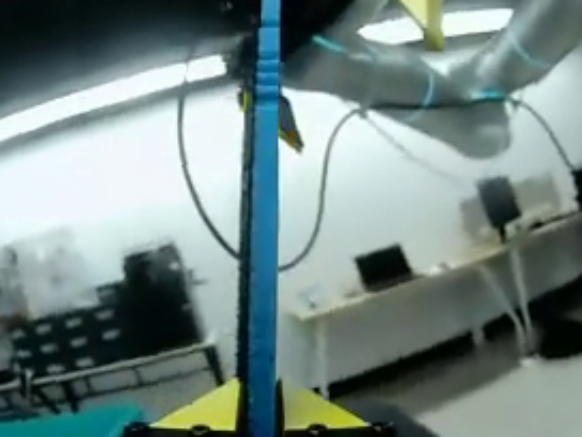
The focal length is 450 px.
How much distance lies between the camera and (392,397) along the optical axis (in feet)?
8.94

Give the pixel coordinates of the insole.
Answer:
[266, 202]

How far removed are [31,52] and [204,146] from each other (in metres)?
1.52

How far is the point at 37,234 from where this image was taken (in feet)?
9.58

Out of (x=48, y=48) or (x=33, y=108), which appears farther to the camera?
(x=48, y=48)

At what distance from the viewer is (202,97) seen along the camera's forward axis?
126.76 inches

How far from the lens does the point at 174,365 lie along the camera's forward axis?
2895 millimetres

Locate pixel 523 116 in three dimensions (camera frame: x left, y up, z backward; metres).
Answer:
(-2.040, 0.872, -3.514)

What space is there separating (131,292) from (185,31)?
1835 millimetres

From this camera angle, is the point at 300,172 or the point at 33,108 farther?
the point at 300,172

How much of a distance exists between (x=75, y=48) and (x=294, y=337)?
8.445 ft

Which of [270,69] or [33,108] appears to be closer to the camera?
[270,69]

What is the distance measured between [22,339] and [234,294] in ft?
4.83

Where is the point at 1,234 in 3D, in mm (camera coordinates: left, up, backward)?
(2175, -130, -2902)

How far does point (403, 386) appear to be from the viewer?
113.50 inches

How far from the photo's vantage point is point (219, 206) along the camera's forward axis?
10.068ft

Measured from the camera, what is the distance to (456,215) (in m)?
3.29

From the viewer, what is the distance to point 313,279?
3.08 meters
